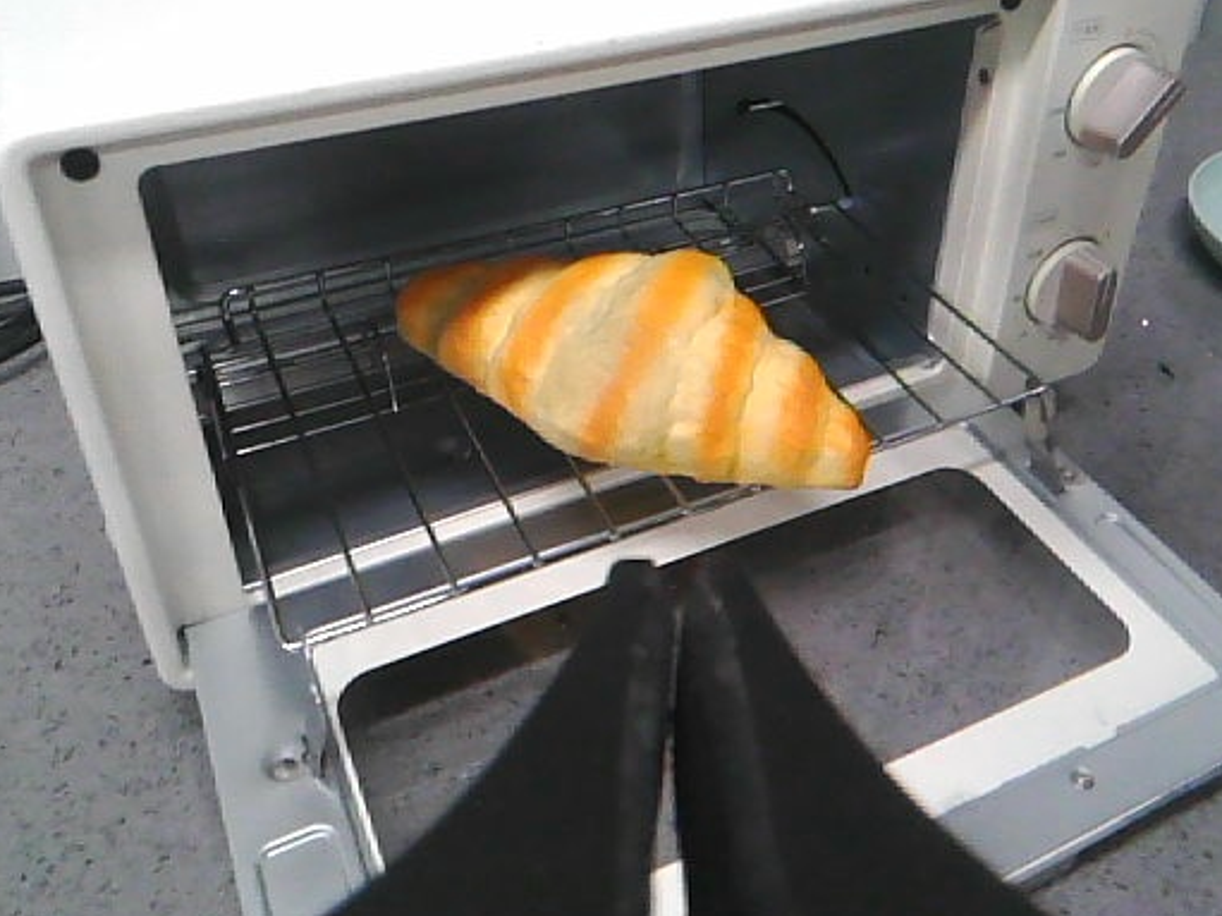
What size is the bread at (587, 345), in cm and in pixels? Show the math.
Actual size: about 14.3 cm
Endpoints: (398, 312), (831, 388)
Size in pixels = sqrt((831 - 398)^2 + (388 - 312)^2) = 440 px
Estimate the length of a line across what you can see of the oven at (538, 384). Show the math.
Actual size: about 33.3 cm
Endpoints: (77, 427), (1106, 332)
Size in pixels = sqrt((1106 - 77)^2 + (427 - 332)^2) = 1033 px
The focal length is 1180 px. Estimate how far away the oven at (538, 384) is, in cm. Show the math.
Distance = focal length * actual size / size in pixels = 1180 * 33.3 / 1033 = 38.0 cm
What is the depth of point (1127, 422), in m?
0.489
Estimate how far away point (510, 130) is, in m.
0.483
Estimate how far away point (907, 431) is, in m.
0.420
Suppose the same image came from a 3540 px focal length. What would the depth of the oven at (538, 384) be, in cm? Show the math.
Distance = focal length * actual size / size in pixels = 3540 * 33.3 / 1033 = 114.1 cm
